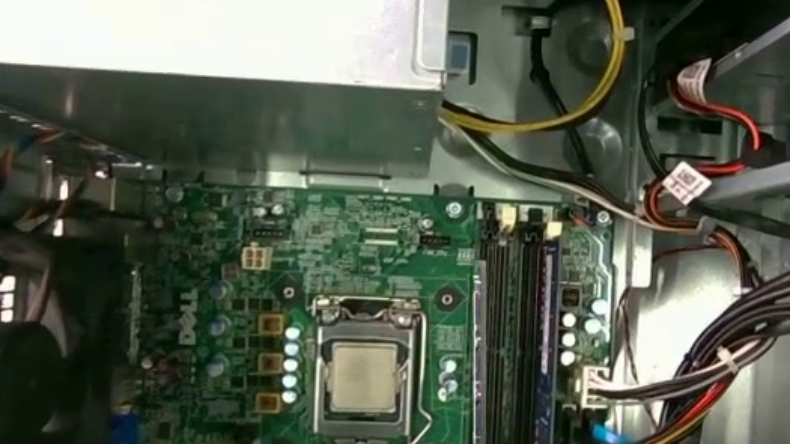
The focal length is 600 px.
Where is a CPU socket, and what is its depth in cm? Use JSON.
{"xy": [370, 339], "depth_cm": 28.1}
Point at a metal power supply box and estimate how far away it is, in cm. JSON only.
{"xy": [217, 32], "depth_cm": 14.2}
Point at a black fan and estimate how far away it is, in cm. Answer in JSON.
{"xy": [44, 295], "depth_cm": 19.2}
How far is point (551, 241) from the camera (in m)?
0.273
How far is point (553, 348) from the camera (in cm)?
26.3
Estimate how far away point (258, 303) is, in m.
0.282
